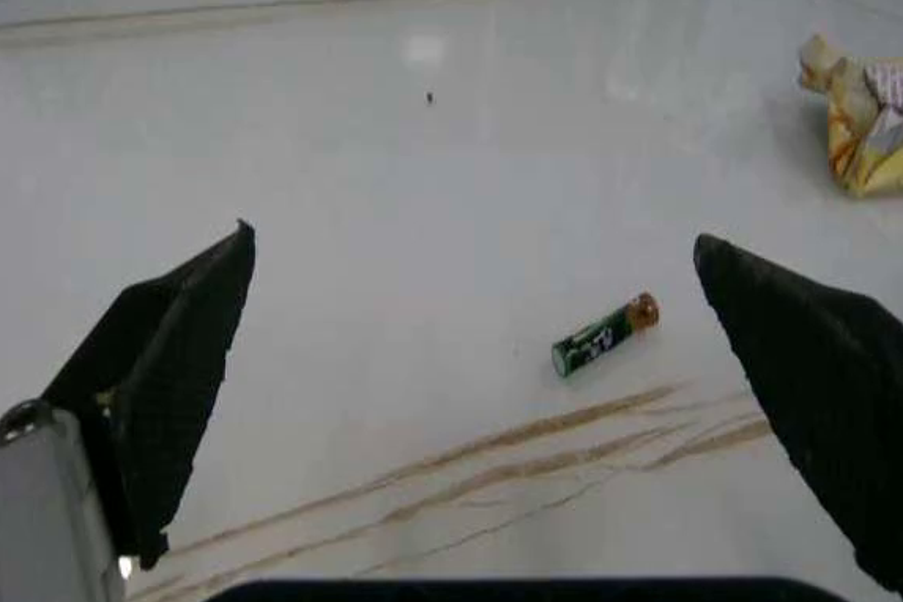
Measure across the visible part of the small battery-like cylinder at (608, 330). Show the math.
Real span ≈ 4.4 cm
Edge pixels: (554, 363), (656, 303)
Span in the image = √((656 − 554)² + (363 − 303)²) = 118 px
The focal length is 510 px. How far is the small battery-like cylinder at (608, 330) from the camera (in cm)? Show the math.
Depth = focal length × real span / span in the image = 510 × 4.4 / 118 = 19.0 cm
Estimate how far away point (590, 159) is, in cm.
26.4
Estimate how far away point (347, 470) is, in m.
0.176
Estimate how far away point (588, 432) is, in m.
0.177
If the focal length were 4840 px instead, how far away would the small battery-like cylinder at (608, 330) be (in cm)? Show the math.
Depth = focal length × real span / span in the image = 4840 × 4.4 / 118 = 180.5 cm
